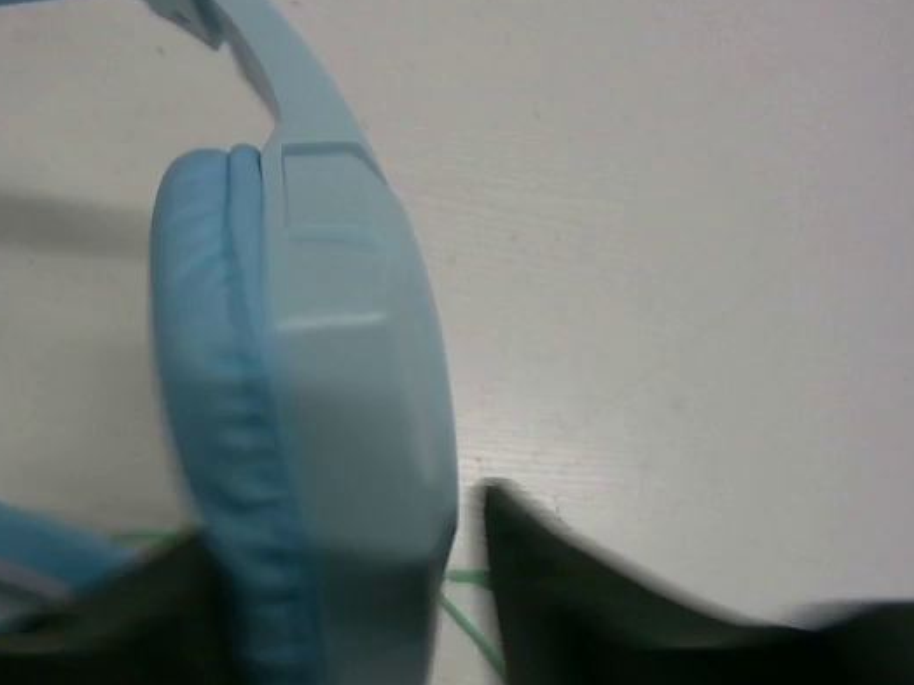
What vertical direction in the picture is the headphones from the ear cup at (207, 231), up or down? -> down
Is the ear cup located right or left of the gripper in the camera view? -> left
